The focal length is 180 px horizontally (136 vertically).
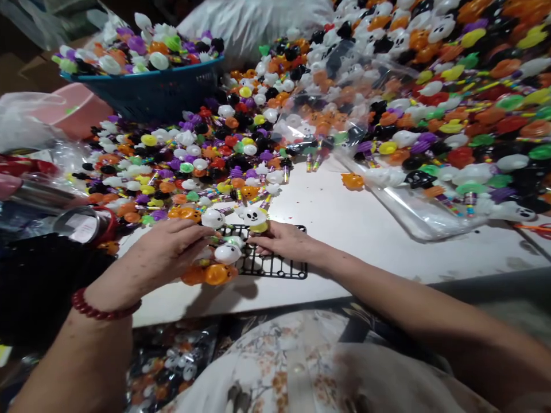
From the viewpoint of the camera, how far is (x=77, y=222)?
43.0cm

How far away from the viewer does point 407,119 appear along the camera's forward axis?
1.289 feet

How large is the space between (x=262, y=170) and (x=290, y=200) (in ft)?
0.37

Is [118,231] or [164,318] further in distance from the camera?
[118,231]

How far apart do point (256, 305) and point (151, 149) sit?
503 millimetres

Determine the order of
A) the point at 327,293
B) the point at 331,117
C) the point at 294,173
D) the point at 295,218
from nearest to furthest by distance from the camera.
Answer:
the point at 327,293 → the point at 295,218 → the point at 294,173 → the point at 331,117

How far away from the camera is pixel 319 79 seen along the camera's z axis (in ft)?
1.67

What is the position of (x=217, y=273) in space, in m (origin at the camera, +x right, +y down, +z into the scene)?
(-0.075, 0.114, 0.228)

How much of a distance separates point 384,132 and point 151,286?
1.703 feet

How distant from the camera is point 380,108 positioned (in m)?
0.43

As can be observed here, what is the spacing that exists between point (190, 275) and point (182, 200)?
9.23 inches

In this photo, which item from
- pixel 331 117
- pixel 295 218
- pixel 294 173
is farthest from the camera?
pixel 331 117

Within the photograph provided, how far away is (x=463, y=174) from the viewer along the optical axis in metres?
0.33

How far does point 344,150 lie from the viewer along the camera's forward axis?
393 millimetres

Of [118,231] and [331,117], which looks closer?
[118,231]

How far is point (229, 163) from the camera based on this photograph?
43.0cm

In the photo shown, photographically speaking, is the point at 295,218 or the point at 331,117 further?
the point at 331,117

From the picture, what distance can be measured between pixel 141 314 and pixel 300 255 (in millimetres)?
344

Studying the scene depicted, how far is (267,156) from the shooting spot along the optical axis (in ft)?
1.45

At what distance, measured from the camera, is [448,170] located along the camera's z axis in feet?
1.13

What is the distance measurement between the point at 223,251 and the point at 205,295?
176mm

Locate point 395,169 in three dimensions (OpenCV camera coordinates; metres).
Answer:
(0.251, -0.104, 0.402)

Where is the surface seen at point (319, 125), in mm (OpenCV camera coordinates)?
(102, -254, 437)
